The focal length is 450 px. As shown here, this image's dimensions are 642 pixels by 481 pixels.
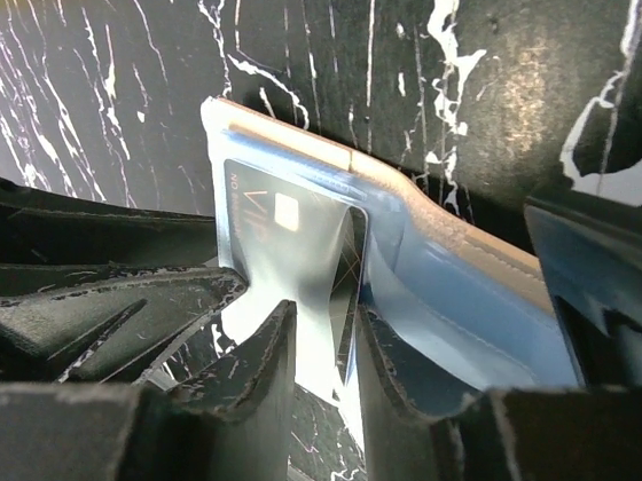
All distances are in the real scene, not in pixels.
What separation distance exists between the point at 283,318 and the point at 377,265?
0.031m

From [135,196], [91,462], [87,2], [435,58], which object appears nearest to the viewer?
[91,462]

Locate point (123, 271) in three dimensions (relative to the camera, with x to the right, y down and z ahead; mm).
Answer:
(-65, 10, 149)

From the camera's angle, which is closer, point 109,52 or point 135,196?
point 109,52

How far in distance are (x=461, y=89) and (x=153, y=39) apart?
0.131 meters

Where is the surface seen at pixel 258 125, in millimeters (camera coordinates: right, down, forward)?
(-20, -37, 145)

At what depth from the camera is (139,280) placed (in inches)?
5.82

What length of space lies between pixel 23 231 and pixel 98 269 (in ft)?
0.132

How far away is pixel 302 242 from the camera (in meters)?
0.145

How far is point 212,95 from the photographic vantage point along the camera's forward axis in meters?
0.165

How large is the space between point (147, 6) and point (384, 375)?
0.162 meters

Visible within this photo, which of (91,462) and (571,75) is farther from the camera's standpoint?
(571,75)

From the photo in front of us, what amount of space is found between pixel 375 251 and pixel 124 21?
5.70 inches

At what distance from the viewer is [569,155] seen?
0.297 feet

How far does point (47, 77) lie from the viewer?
26.8 cm

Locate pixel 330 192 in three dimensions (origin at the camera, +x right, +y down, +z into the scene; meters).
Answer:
(0.003, -0.013, 0.129)

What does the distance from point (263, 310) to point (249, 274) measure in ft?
0.057

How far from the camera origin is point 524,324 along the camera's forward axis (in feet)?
0.329

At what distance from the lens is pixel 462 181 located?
10.9 centimetres

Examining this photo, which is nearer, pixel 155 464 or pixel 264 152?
pixel 155 464

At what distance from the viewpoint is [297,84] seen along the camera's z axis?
0.134 m

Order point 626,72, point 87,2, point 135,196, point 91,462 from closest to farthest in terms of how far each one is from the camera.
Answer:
1. point 91,462
2. point 626,72
3. point 87,2
4. point 135,196

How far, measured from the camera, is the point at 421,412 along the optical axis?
6.0cm
